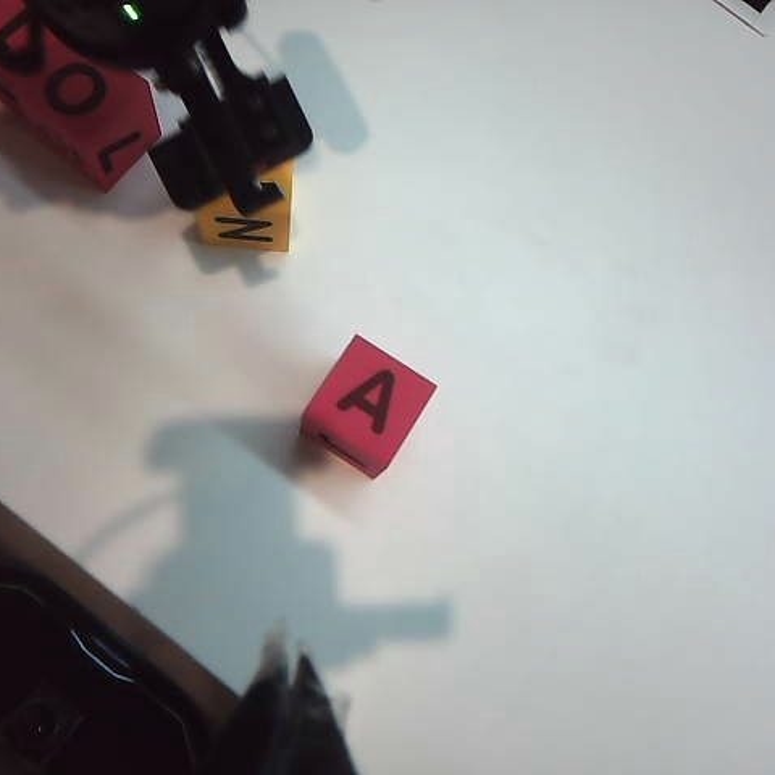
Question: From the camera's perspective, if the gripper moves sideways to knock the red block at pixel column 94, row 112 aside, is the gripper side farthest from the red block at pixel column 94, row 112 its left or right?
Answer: Right

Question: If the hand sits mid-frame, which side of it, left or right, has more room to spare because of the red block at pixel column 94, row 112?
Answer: Right

